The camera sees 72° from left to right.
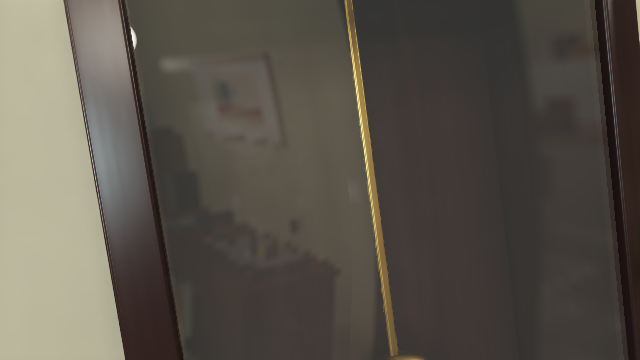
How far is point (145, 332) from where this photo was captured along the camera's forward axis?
18.2cm

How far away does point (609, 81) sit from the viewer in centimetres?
23.7

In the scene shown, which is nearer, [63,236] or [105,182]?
[105,182]

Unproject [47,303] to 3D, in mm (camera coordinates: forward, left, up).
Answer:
(286, 177, -80)

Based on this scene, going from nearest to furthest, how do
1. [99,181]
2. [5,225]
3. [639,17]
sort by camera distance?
1. [99,181]
2. [5,225]
3. [639,17]

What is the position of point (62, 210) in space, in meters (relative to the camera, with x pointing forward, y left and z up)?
(0.286, 0.167, -0.020)

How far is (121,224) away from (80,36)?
0.08 metres

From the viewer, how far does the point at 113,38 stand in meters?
0.17

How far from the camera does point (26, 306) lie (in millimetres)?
283

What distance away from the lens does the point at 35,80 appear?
28.0 centimetres

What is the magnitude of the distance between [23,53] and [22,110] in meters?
0.04

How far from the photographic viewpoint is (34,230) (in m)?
0.28

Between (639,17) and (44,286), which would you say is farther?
(639,17)

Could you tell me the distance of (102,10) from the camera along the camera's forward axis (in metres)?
0.17

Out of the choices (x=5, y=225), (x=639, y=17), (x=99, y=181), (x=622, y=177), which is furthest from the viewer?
(x=639, y=17)

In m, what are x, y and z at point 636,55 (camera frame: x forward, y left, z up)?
(0.238, -0.171, 0.067)

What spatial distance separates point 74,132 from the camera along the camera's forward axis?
11.29 inches

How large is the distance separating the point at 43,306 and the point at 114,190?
164mm

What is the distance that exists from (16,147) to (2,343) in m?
0.12

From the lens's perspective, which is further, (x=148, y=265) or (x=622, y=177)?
(x=622, y=177)

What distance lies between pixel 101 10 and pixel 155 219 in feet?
0.28

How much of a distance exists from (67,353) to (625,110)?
0.37 meters

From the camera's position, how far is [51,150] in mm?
284
